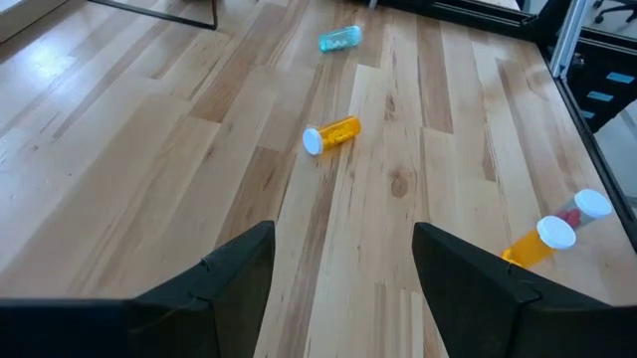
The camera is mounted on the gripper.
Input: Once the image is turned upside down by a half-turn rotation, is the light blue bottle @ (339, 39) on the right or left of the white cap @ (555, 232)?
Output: right
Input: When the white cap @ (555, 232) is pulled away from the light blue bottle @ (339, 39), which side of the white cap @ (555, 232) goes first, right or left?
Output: right
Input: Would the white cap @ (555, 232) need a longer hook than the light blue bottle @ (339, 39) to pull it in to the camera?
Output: no
